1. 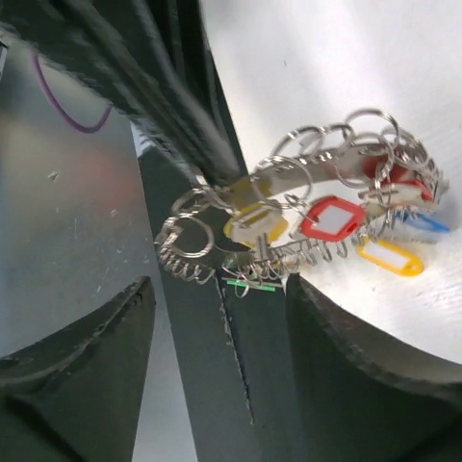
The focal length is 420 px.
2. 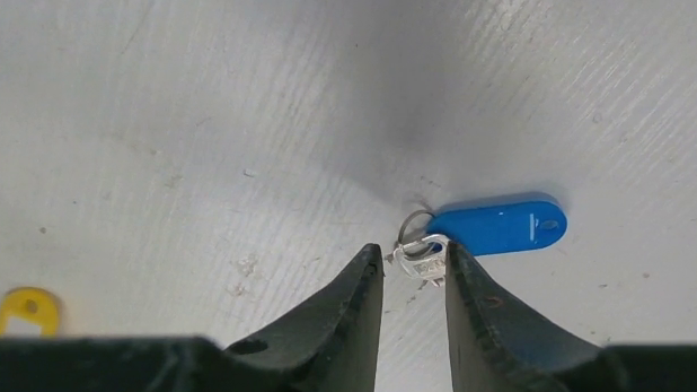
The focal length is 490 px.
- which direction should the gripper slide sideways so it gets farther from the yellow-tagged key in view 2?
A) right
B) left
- A) right
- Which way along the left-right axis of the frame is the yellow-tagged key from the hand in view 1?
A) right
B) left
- A) right
